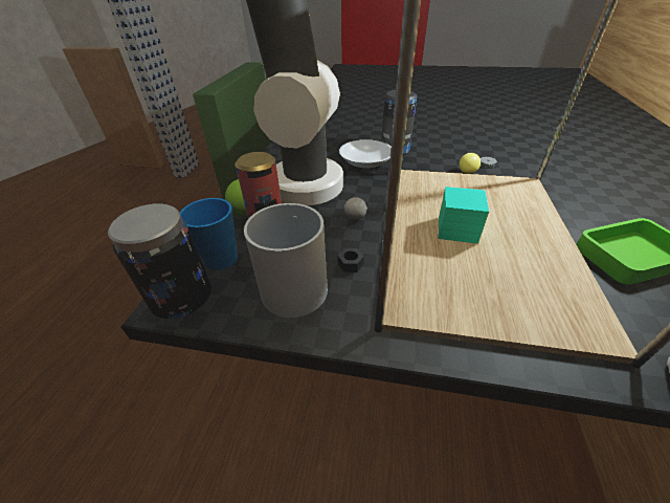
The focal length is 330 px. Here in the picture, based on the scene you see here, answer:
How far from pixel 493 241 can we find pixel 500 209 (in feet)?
0.310

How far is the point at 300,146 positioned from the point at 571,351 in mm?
445

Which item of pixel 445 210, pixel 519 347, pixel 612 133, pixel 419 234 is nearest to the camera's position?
pixel 519 347

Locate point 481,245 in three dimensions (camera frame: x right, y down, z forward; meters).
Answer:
(0.214, -0.008, 0.482)

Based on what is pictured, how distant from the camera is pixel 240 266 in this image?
1.560ft

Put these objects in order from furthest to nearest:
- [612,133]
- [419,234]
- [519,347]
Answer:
[612,133] > [419,234] > [519,347]

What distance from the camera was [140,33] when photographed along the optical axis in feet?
5.995

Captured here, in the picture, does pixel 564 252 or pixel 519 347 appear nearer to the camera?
pixel 519 347

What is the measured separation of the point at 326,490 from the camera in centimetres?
93.2

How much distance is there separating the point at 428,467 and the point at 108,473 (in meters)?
0.950

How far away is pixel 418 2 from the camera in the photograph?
183 mm

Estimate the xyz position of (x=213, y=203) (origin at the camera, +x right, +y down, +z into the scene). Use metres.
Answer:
(-0.171, -0.067, 0.461)

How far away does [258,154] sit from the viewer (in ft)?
1.463

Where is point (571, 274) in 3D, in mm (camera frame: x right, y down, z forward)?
(312, 30, 435)

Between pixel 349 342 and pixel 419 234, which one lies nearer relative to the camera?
pixel 349 342

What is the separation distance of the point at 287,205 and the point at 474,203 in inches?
10.32

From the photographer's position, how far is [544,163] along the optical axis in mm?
601

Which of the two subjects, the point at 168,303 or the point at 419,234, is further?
the point at 419,234

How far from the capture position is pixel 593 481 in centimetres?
93.4

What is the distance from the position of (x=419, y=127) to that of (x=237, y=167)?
594 mm

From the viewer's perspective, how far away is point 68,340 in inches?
52.58

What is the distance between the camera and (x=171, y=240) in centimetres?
34.8

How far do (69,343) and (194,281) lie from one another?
1340 mm
